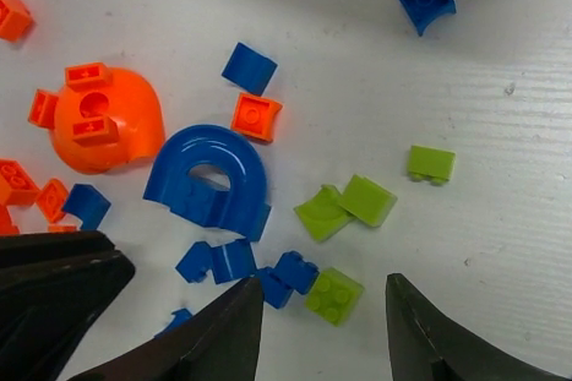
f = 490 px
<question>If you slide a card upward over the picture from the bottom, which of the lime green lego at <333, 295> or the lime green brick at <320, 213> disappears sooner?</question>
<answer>the lime green lego</answer>
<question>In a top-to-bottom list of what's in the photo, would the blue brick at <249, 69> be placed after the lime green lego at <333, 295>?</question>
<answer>no</answer>
